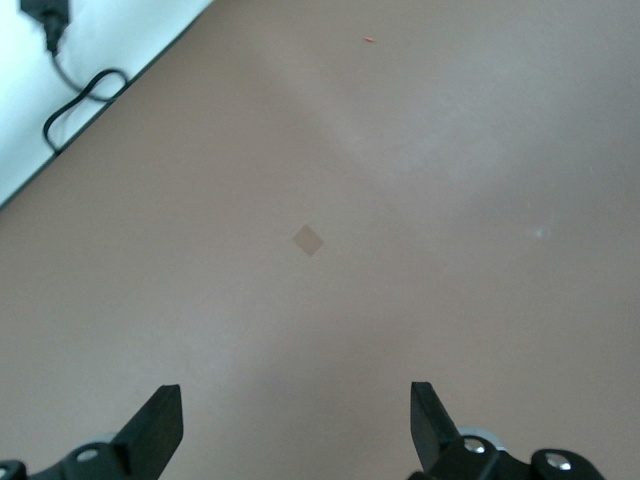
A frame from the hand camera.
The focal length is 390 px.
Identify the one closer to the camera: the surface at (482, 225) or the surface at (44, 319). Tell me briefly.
The surface at (482, 225), I think.
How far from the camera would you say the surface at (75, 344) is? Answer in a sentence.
The camera is 478mm from the surface at (75, 344).
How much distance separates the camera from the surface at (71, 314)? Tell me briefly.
478mm from the camera.
